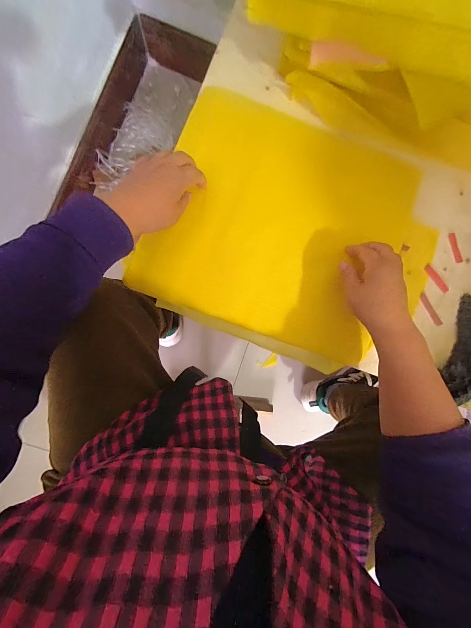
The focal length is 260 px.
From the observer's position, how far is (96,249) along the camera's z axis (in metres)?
0.278

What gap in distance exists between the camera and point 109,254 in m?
0.283

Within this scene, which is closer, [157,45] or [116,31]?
[116,31]

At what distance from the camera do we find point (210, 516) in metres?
0.174

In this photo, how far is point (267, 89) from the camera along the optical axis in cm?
39.4

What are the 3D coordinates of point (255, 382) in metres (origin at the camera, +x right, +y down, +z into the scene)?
(0.062, 0.210, 0.789)

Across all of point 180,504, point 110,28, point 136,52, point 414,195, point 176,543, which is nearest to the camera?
point 176,543

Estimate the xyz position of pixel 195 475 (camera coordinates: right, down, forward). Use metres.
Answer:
(-0.032, 0.130, 0.206)

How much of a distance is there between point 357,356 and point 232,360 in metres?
0.455

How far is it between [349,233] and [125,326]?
351mm

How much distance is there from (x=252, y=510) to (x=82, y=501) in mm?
113

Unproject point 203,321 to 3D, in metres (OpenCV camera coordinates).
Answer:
(-0.049, 0.011, 0.385)

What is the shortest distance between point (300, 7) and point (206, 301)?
0.330m

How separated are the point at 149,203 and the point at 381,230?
33.1 centimetres

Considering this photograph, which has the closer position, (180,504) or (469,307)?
(180,504)

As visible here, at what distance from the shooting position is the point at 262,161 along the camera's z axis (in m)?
0.364

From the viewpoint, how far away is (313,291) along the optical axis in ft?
1.228

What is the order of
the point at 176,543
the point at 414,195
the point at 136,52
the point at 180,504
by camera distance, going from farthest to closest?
the point at 136,52
the point at 414,195
the point at 180,504
the point at 176,543

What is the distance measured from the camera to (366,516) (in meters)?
0.326

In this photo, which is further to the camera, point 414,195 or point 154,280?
point 414,195

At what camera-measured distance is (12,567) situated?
126 millimetres

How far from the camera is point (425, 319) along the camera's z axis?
0.385 m

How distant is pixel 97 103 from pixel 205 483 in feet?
2.989
